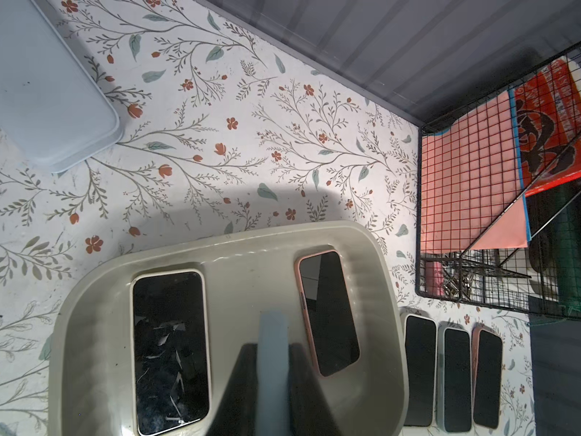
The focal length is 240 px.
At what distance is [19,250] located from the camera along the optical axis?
0.210 m

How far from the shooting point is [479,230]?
0.373 metres

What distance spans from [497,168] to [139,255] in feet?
1.519

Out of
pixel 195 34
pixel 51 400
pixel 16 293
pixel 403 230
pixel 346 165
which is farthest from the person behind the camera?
pixel 403 230

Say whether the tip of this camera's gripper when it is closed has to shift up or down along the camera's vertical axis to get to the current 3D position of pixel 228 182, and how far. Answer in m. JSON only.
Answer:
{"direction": "up", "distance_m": 0.094}

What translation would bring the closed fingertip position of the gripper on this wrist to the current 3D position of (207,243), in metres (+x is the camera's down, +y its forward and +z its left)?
(-0.027, 0.138, 0.074)

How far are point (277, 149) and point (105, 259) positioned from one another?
0.815 ft

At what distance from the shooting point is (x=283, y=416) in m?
0.068

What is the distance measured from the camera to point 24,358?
0.664ft

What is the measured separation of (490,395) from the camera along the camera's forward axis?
0.467 metres

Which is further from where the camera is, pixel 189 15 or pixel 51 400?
pixel 189 15

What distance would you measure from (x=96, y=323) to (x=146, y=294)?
0.158 ft

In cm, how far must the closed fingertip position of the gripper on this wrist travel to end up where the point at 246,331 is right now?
21.8

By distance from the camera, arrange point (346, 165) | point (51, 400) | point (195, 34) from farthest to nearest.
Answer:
point (346, 165), point (195, 34), point (51, 400)

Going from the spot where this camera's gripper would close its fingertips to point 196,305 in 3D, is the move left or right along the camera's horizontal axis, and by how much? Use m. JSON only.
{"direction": "left", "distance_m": 0.097}

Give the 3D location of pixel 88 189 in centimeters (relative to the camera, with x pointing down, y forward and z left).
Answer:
(-2.9, 24.2, 21.8)

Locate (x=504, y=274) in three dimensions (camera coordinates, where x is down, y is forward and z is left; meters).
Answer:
(0.098, 0.495, -0.395)

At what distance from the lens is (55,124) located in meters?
0.213

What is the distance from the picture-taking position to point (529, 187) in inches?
13.24

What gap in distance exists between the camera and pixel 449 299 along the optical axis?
0.431 m

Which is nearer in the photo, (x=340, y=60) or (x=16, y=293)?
(x=16, y=293)

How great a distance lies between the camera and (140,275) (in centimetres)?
24.5

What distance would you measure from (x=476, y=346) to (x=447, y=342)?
8.1cm

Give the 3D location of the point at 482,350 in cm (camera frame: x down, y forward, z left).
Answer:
(22.3, 47.5, -34.3)

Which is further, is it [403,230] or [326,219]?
[403,230]

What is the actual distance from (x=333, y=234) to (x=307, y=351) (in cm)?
14.9

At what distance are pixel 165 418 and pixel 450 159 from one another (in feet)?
1.708
